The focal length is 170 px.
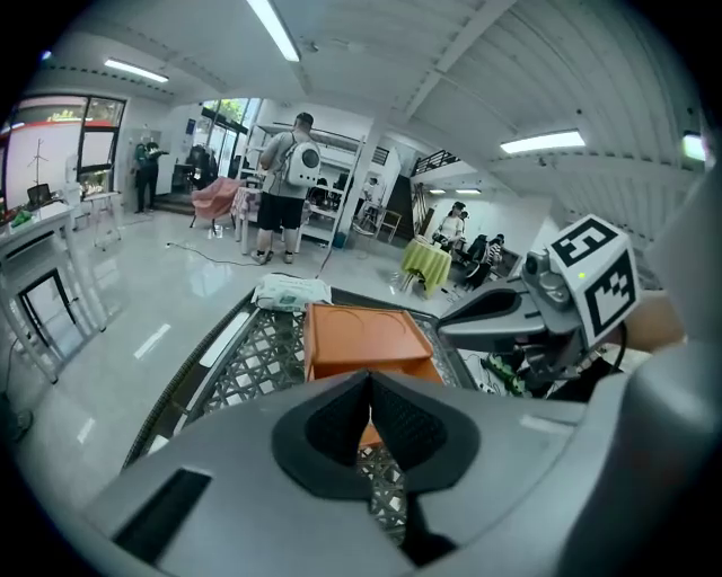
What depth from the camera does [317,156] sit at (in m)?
1.321

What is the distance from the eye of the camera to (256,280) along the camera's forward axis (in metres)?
1.501

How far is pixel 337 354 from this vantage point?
0.852 feet

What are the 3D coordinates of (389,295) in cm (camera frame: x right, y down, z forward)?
(34.5, 12.7, 212.7)

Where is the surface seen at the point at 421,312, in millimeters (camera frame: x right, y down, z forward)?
(222, 102, 618)

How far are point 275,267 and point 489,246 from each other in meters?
3.603

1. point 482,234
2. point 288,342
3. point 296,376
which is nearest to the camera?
point 296,376

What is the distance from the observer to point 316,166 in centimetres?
136.1

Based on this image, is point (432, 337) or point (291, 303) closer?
point (291, 303)

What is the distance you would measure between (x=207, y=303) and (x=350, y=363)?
4.662ft

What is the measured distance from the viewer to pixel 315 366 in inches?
9.24

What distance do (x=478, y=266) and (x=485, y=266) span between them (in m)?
0.183

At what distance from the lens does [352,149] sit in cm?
246.6

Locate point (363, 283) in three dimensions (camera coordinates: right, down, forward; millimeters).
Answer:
(18, -31, 2193)

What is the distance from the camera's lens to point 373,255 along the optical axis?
3.361 meters

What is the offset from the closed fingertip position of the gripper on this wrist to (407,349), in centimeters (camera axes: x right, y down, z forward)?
(8.3, 7.5, 21.2)

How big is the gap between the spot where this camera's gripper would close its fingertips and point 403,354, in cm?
22.4

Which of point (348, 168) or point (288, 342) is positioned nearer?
point (288, 342)

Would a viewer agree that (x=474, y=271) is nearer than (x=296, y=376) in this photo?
No

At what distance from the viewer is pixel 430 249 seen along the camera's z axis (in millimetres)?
2023

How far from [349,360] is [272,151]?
1.867 meters

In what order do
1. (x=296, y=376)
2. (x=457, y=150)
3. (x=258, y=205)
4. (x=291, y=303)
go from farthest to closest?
(x=457, y=150)
(x=258, y=205)
(x=291, y=303)
(x=296, y=376)

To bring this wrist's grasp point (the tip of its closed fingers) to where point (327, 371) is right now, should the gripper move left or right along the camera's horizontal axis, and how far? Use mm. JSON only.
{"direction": "left", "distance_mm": 63}

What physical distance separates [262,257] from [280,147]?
1.155 metres

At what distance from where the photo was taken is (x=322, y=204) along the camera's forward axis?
110.16 inches

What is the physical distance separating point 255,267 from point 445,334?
77.61 inches

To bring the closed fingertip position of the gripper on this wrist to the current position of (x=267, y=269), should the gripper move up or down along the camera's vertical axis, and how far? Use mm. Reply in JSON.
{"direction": "up", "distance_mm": 227}
